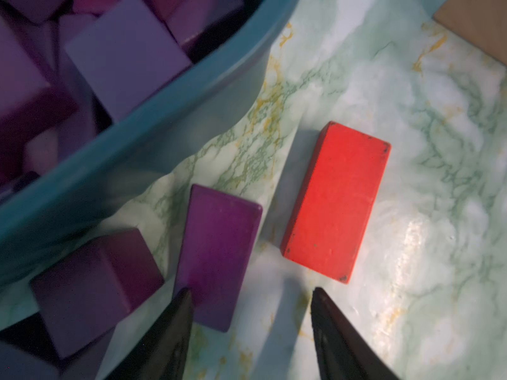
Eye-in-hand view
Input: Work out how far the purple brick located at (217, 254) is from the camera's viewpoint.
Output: The z-distance from the camera to the purple brick located at (217, 254) is 9.2cm.
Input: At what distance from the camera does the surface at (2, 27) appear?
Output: The distance between the lens and the surface at (2, 27) is 6.2cm.
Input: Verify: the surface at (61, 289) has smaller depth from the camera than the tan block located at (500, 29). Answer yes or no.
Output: yes
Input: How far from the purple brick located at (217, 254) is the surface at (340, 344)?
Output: The 3D distance between the surface at (340, 344) and the purple brick located at (217, 254) comes to 5.1cm.
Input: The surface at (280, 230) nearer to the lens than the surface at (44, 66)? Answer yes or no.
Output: no
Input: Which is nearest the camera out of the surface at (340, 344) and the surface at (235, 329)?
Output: Of the surface at (340, 344) and the surface at (235, 329), the lower depth value goes to the surface at (340, 344).
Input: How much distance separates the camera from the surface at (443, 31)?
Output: The z-distance from the camera to the surface at (443, 31) is 11.0cm.
